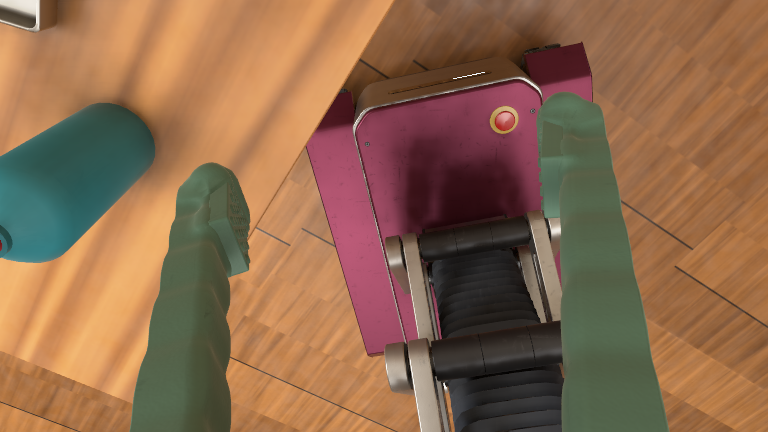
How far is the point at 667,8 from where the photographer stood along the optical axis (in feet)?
3.393

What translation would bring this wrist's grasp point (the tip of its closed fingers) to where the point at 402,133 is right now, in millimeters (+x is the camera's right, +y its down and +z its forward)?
(30, -122, 708)

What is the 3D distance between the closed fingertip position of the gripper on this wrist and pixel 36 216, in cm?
20.5

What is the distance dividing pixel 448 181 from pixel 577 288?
2.758 ft

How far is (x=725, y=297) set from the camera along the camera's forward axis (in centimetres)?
137.3

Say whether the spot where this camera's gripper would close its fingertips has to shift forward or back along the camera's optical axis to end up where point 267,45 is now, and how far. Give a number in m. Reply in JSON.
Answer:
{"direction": "forward", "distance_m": 0.181}

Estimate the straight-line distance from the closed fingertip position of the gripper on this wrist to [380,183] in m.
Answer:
0.751

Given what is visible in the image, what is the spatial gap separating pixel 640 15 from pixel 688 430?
4.227 feet

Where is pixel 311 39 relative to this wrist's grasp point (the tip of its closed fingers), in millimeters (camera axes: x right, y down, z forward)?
(-50, -101, 179)

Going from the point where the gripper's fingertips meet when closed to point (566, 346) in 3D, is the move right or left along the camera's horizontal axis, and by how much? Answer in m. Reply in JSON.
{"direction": "right", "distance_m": 0.027}

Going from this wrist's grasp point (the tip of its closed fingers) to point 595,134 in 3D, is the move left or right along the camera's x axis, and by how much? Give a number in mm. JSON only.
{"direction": "right", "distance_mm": 56}

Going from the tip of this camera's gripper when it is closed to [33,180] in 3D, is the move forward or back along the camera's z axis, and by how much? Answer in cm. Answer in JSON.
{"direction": "forward", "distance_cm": 9.7}

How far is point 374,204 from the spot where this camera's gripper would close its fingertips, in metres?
0.770

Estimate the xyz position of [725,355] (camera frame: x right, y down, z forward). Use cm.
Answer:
(96.4, 39.4, 147.0)

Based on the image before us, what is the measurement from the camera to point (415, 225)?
962 mm

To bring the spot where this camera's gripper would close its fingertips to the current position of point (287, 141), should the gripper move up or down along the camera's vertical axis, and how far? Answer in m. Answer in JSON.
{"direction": "up", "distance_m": 0.037}

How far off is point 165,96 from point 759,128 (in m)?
1.263

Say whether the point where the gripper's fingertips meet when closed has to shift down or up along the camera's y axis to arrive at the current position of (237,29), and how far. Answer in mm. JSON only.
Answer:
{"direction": "up", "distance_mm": 107}

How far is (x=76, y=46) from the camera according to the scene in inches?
13.92

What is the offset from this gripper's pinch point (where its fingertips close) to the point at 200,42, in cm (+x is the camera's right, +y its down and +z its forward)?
(-12.5, -10.0, 18.0)
